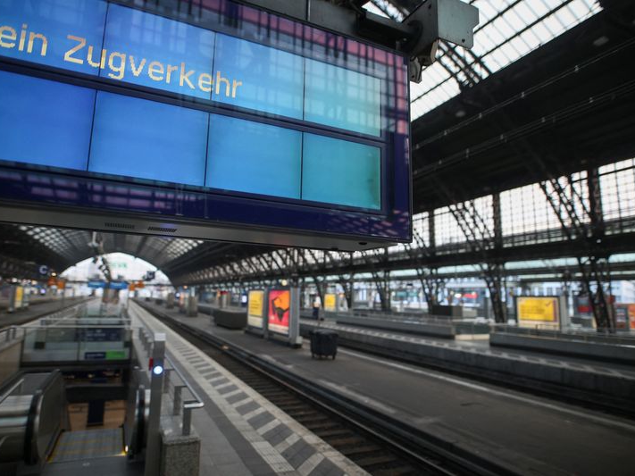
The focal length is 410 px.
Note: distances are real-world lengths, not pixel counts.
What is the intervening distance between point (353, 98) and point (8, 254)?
81.6 m

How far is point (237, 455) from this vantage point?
728cm

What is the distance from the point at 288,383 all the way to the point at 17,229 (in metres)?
50.7

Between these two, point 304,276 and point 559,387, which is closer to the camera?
point 559,387

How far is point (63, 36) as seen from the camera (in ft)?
11.9

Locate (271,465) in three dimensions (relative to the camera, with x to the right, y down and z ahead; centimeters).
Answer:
(-78, 385, 698)

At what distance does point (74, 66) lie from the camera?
11.9 ft

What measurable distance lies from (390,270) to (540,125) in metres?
23.5

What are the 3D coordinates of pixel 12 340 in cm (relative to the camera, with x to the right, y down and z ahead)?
(-1166, 392, 1537)

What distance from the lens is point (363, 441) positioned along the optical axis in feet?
31.0

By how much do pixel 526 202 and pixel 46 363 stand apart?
1413 inches

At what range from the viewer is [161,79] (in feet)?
12.9

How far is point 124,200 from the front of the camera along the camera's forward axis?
3.61m

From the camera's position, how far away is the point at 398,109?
514 centimetres

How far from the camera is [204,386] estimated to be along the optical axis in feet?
42.0

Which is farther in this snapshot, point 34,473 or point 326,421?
point 326,421

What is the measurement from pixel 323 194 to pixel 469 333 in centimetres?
2783

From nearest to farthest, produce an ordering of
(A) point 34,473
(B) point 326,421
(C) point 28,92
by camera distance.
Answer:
(C) point 28,92 → (A) point 34,473 → (B) point 326,421

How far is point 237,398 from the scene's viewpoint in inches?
453

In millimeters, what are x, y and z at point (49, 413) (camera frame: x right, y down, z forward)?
(-5716, 3751, 8618)

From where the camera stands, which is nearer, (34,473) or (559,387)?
(34,473)

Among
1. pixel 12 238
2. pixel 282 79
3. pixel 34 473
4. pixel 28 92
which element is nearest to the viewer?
pixel 28 92

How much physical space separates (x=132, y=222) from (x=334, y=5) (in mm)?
3649
